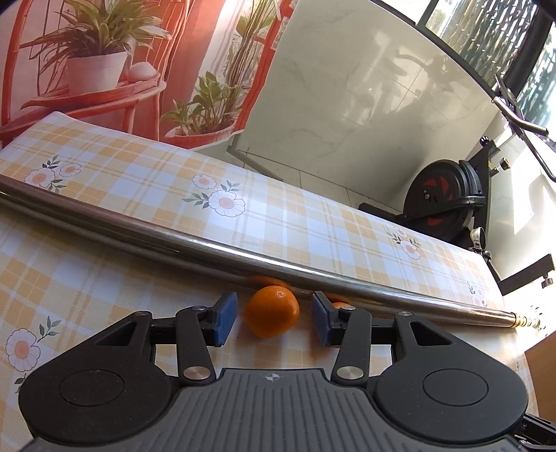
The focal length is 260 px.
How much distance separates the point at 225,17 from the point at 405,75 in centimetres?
91.4

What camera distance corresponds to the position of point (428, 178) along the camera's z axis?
114.2cm

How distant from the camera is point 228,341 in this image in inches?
6.59

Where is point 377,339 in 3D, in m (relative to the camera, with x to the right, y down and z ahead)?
(0.041, 0.041, 0.090)

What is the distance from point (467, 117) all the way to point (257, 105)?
1.172m

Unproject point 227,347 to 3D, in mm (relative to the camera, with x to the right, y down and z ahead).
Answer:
(-31, 76, 164)

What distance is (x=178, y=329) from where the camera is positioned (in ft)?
0.271

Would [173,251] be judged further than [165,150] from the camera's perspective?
No

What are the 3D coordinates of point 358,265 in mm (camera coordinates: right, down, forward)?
(93, 33, 274)

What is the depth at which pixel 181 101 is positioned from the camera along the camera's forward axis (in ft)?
2.100

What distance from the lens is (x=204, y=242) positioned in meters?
0.183

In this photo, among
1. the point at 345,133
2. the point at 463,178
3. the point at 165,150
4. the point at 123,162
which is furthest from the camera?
the point at 345,133

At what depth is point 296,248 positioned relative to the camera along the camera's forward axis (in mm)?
257

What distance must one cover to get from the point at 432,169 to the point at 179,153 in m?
1.279

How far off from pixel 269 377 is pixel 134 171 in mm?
256

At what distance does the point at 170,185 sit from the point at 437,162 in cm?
131.9

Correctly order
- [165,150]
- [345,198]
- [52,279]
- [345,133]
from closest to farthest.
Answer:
[52,279], [165,150], [345,133], [345,198]

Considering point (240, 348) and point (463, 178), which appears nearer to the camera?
point (240, 348)

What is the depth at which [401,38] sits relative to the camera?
829mm

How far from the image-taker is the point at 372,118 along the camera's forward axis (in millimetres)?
1142

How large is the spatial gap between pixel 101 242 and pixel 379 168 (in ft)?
4.681

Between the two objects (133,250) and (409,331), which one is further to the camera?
(133,250)

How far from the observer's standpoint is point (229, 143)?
104.3cm
